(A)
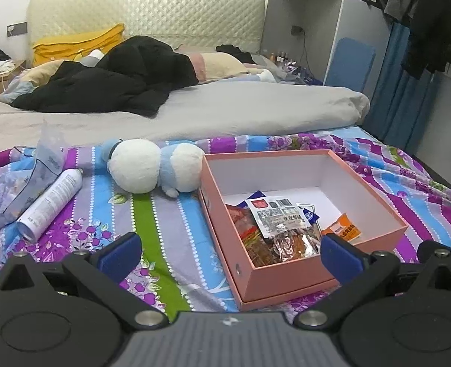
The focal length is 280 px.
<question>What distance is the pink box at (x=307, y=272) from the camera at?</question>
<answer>0.403 meters</answer>
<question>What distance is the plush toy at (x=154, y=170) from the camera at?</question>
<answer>0.604 meters</answer>
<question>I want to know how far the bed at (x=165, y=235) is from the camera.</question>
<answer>0.545 meters</answer>
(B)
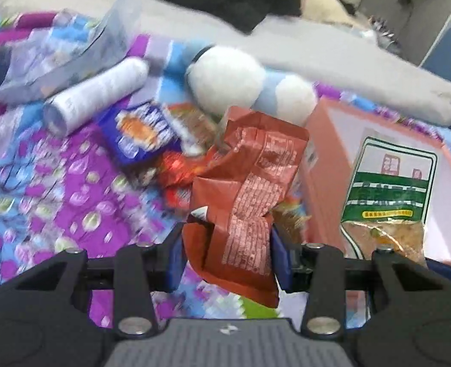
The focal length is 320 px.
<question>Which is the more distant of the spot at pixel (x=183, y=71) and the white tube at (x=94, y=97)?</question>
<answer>the spot at pixel (x=183, y=71)</answer>
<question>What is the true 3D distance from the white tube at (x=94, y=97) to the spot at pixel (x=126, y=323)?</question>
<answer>0.431 meters</answer>
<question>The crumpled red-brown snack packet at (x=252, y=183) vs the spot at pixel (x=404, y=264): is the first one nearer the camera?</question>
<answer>no</answer>
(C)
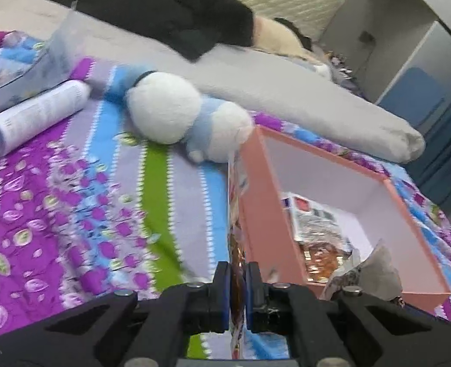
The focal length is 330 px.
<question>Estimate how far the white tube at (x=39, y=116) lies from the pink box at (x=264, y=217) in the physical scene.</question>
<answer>0.364 meters</answer>
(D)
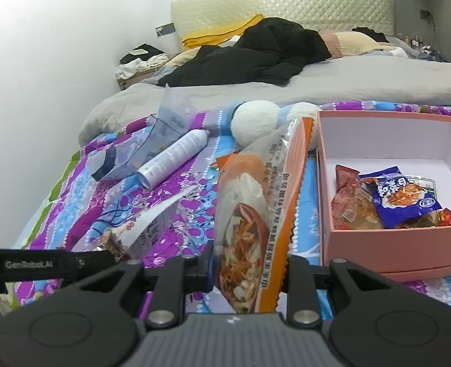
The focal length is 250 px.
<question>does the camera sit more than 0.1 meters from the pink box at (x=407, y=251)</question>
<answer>yes</answer>
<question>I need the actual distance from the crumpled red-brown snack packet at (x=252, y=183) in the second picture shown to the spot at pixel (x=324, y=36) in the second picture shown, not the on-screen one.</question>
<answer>0.946 meters</answer>
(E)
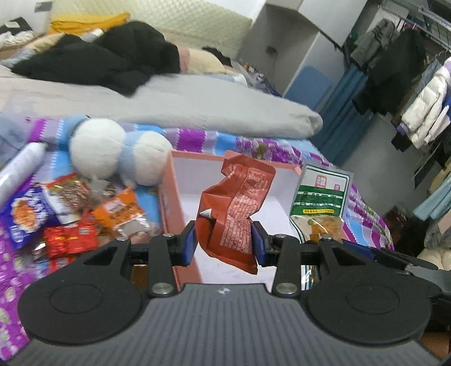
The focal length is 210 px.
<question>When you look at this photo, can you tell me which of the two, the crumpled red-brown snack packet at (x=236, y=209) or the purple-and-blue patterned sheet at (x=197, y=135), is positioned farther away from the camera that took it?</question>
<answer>the purple-and-blue patterned sheet</answer>
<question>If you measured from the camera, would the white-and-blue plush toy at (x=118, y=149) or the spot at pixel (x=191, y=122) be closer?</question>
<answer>the white-and-blue plush toy at (x=118, y=149)</answer>
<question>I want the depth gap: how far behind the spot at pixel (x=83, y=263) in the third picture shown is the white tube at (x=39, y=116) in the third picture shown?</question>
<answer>0.110 meters</answer>
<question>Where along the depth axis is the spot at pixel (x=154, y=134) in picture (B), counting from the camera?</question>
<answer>0.417 meters</answer>
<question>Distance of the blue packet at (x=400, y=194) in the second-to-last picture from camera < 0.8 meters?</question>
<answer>yes</answer>
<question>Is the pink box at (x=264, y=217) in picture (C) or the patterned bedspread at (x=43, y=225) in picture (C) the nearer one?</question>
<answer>the patterned bedspread</answer>
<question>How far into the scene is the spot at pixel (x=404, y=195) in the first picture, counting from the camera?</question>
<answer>0.752 meters</answer>
